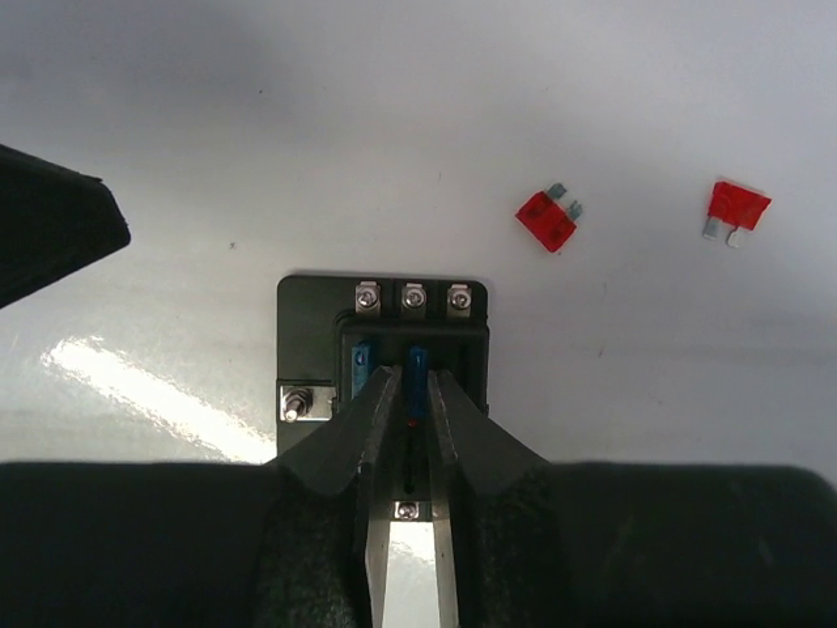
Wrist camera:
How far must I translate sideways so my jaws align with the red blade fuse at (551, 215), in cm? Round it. 5 centimetres right
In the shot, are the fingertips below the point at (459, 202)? yes
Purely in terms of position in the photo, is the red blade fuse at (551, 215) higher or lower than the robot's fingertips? higher
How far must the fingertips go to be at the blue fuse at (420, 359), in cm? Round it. 1 centimetre
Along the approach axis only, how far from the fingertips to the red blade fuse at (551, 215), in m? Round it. 0.06 metres
